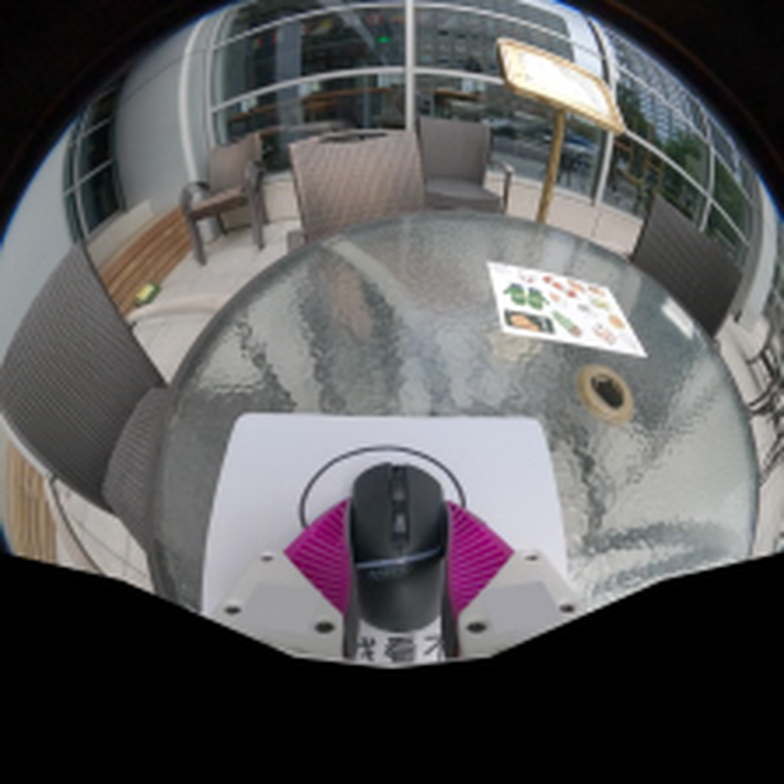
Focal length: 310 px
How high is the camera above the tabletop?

The camera is at 217 mm.

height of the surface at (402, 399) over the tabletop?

It's 0 mm up.

